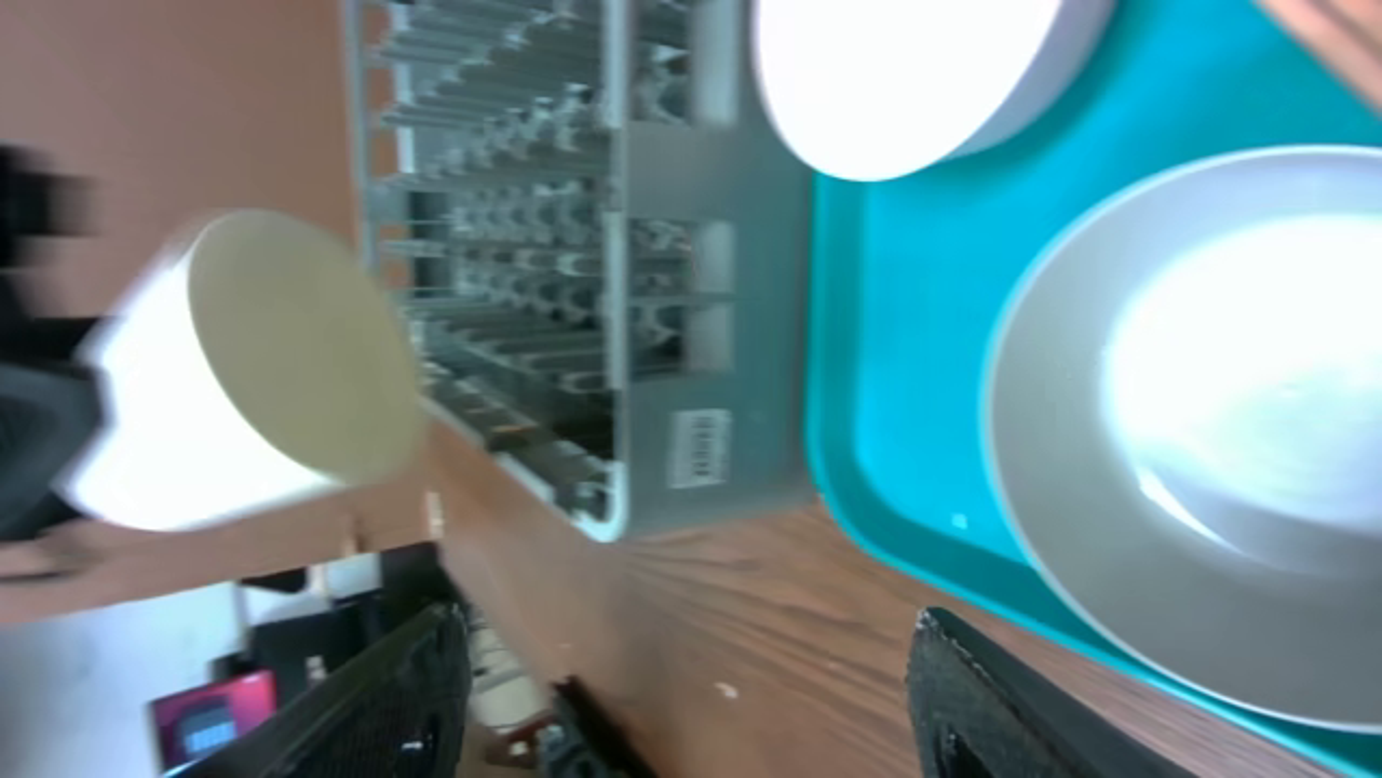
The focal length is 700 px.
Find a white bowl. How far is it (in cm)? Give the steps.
Pixel: (903, 83)
Endpoints: (761, 90), (1061, 90)
Size in the image = 1061 − 761 = 300 px
Physical size ≈ 10.2 cm
Depth = focal length × physical size / size in the image = 700 × 10.2 / 300 = 23.8 cm
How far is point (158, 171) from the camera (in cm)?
70.6
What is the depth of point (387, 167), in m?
0.660
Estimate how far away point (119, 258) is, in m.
0.698
